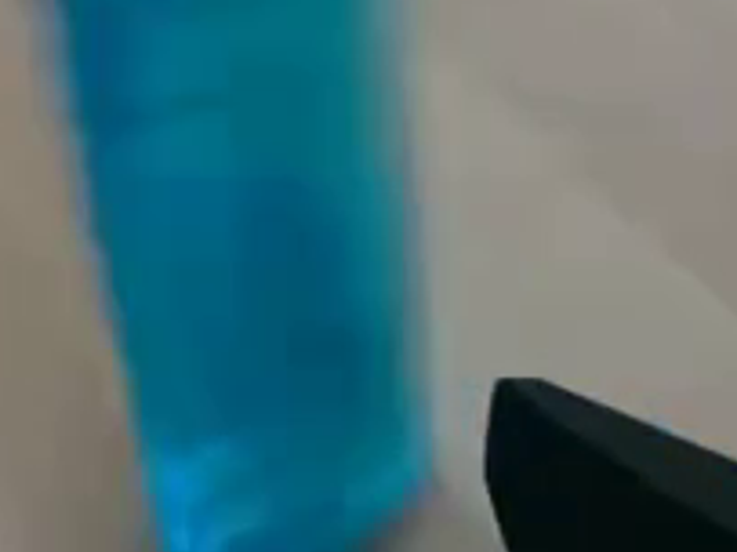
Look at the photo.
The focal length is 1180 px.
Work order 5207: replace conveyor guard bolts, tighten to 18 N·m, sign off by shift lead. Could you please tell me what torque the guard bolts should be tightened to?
18 N·m
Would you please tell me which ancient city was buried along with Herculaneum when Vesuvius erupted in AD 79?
Pompeii
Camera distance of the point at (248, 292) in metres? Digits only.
0.112
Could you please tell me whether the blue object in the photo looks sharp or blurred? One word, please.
Blurred
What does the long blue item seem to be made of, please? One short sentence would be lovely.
It seems to be made of shiny plastic.
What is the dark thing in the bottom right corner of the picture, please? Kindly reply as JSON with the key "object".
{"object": "gripper finger"}
